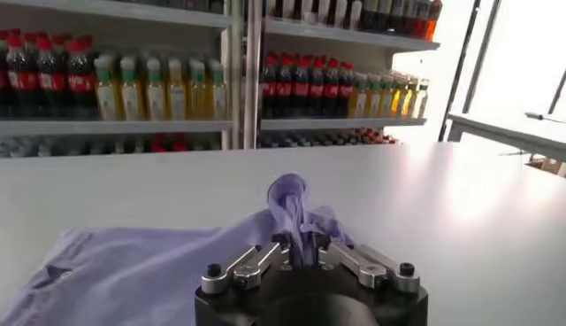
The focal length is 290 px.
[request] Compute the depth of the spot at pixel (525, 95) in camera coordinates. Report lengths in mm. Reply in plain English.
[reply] The distance from the camera to the spot at pixel (525, 95) is 2747mm.
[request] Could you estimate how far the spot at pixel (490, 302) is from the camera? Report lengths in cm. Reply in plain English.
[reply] In camera coordinates, the spot at pixel (490, 302) has a depth of 27.6cm.
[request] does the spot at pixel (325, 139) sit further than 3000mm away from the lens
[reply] no
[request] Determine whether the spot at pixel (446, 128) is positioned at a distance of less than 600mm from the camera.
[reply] no
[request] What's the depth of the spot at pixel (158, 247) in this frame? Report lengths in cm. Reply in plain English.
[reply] Along the camera's viewing axis, the spot at pixel (158, 247) is 29.2cm out.
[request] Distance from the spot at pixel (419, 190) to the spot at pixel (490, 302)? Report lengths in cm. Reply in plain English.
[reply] The distance from the spot at pixel (490, 302) to the spot at pixel (419, 190) is 23.8cm.
